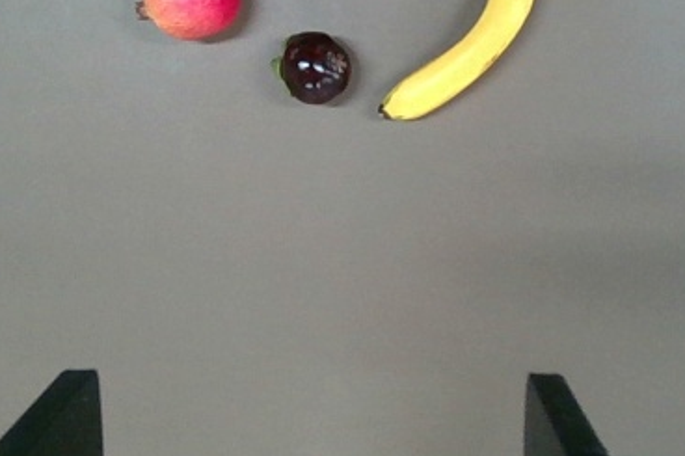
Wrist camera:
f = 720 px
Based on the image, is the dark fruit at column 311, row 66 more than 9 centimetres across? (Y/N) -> N
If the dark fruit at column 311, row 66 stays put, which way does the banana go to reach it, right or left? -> Left
